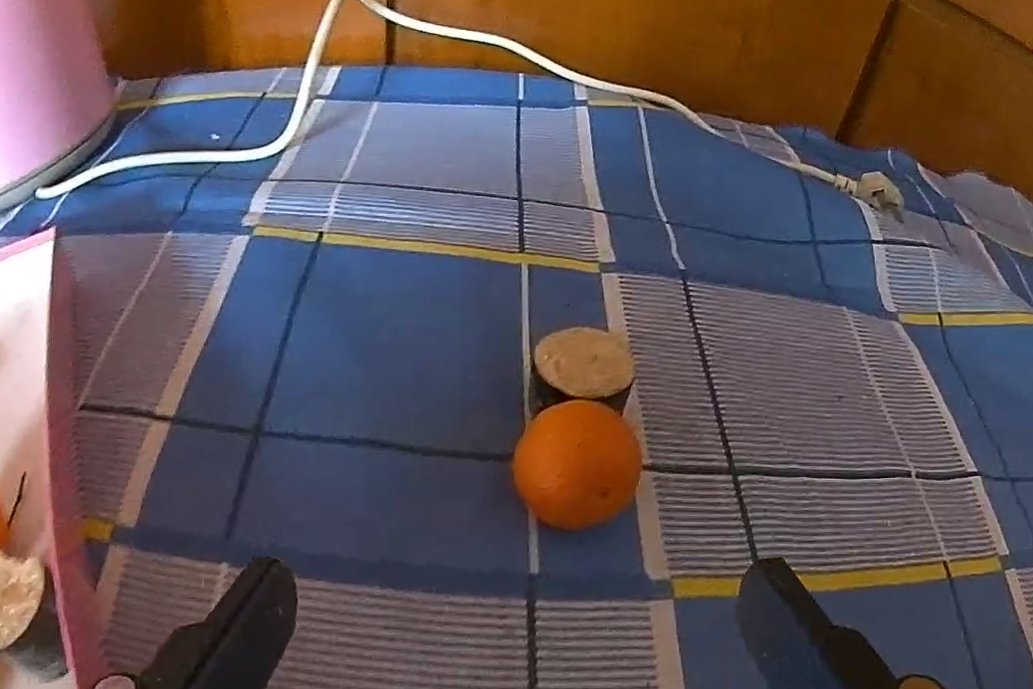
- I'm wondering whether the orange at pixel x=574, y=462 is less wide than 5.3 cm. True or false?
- true
